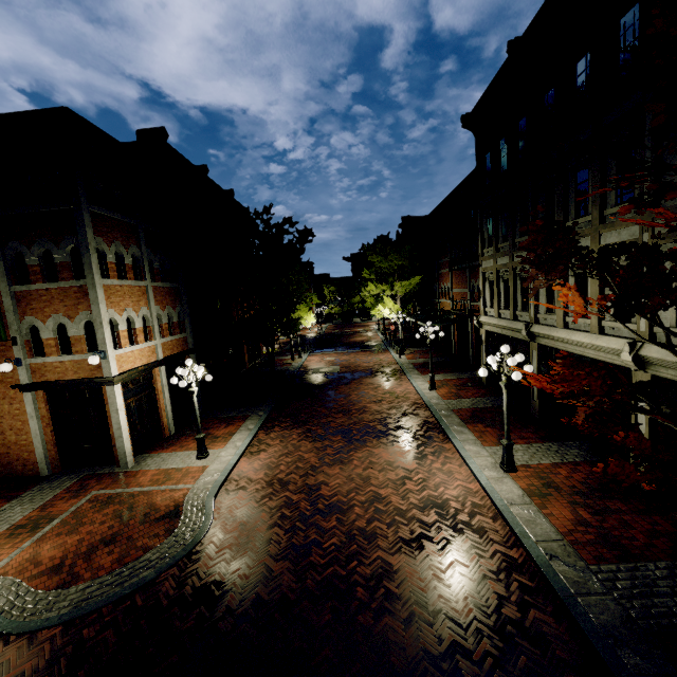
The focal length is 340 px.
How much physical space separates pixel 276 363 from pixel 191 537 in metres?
21.6

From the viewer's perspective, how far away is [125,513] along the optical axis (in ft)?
31.0

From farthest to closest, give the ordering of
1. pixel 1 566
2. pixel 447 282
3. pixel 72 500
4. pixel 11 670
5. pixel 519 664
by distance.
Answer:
pixel 447 282 → pixel 72 500 → pixel 1 566 → pixel 11 670 → pixel 519 664

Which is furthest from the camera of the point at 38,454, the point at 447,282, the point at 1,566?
the point at 447,282

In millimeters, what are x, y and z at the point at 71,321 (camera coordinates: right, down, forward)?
(-9161, -599, 11609)

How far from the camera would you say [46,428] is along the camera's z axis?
39.9 feet

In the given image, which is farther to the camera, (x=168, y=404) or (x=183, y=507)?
(x=168, y=404)

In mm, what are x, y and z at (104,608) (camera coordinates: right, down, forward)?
(-4570, 5271, 6602)

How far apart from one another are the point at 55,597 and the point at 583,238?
51.6ft

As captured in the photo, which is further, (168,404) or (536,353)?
(168,404)

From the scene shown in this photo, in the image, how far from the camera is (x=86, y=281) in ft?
37.2

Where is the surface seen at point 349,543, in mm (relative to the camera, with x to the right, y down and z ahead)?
(255, 4691, 7758)

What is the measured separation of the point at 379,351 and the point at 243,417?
57.4 feet

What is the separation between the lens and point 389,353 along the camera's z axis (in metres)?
30.1

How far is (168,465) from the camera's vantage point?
1205cm

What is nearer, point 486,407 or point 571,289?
point 571,289

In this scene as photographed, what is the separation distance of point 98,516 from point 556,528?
460 inches

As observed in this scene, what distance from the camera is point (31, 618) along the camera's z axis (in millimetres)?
6488

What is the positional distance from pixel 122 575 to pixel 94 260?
935 centimetres

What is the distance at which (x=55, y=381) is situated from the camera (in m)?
11.7

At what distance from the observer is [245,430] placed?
14.8m

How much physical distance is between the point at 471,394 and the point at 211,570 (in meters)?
13.7

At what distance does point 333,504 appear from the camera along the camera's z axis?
30.4 ft
